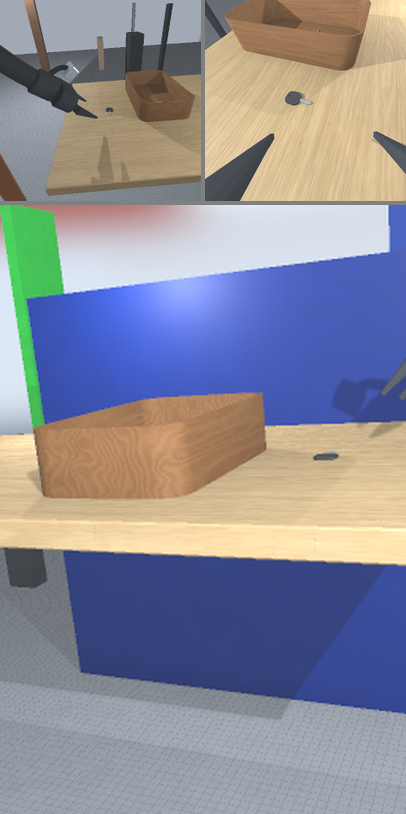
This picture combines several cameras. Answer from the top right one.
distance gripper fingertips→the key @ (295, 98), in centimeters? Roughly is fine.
11

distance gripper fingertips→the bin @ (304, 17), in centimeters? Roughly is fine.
38

